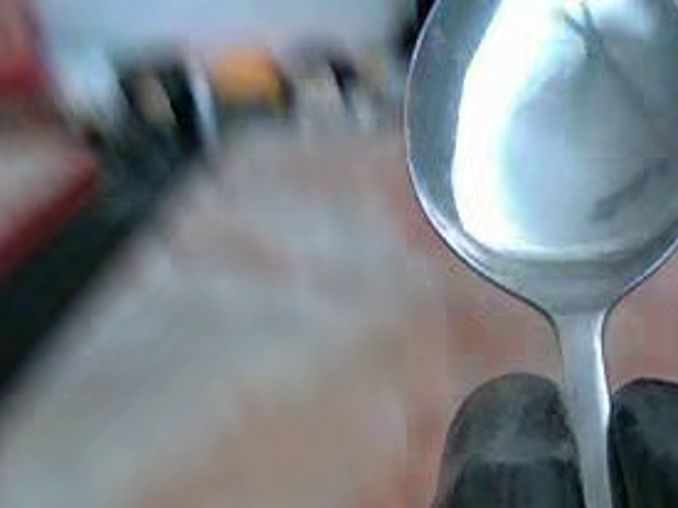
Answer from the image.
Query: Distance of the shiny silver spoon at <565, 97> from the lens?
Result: Roughly 0.125 metres from the viewpoint.
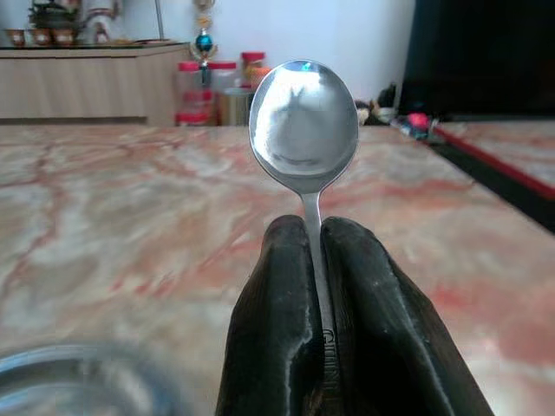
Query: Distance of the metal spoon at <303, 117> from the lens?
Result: Roughly 0.130 metres from the viewpoint.
